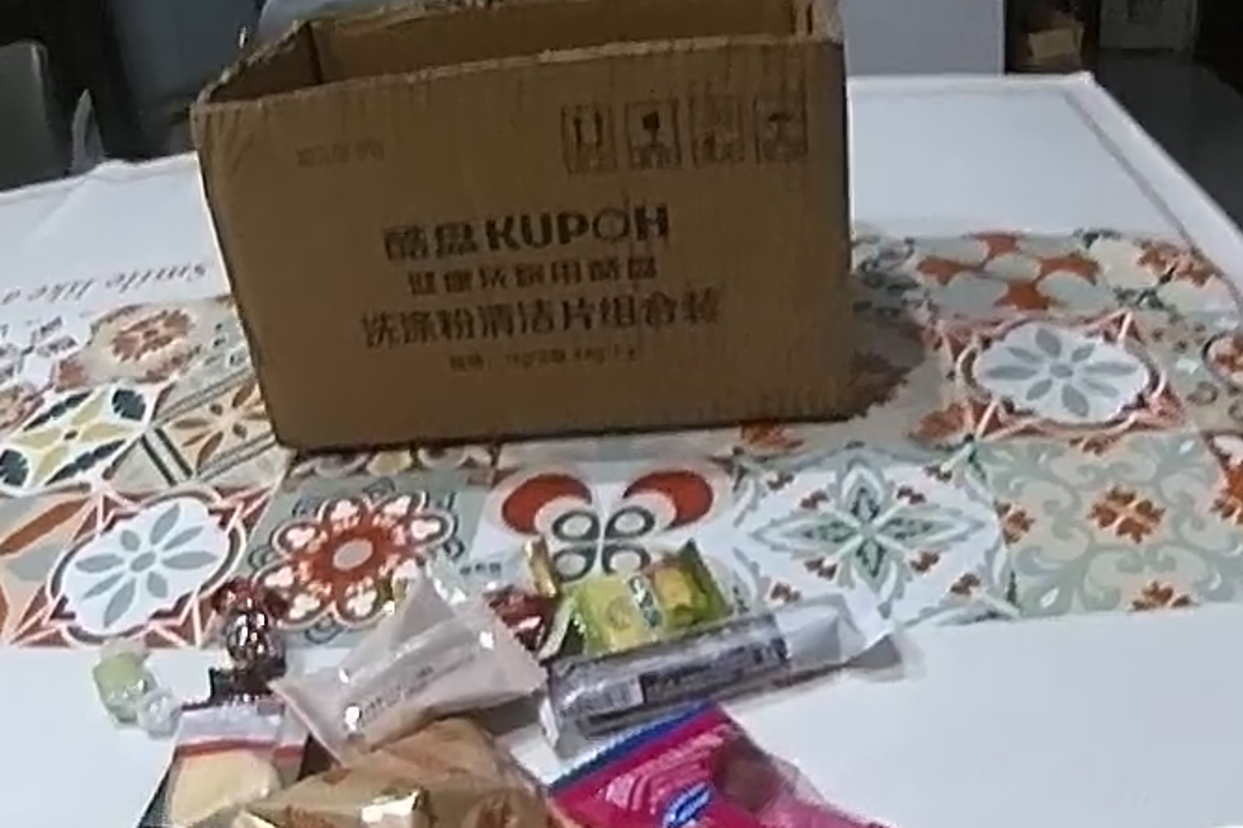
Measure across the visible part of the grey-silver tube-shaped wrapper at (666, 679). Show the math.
Physical size ≈ 10.0 cm
Endpoints: (552, 716), (877, 614)
Size in the image = √((877 − 552)² + (716 − 614)²) = 341 px
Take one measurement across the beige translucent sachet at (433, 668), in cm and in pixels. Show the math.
Physical size ≈ 6.2 cm
Endpoints: (330, 749), (498, 618)
Size in the image = √((498 − 330)² + (749 − 618)²) = 213 px
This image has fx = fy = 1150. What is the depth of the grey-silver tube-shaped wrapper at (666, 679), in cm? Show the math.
Distance from the camera = focal length × physical size / size in the image = 1150 × 10.0 / 341 = 33.7 cm
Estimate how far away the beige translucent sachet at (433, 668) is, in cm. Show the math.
Distance from the camera = focal length × physical size / size in the image = 1150 × 6.2 / 213 = 33.5 cm
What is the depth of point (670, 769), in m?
0.287
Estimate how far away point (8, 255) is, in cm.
73.6
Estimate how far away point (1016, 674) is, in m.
0.332
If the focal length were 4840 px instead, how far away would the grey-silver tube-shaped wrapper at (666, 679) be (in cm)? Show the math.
Distance from the camera = focal length × physical size / size in the image = 4840 × 10.0 / 341 = 141.9 cm
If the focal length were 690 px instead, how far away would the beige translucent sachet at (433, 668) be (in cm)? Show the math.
Distance from the camera = focal length × physical size / size in the image = 690 × 6.2 / 213 = 20.1 cm
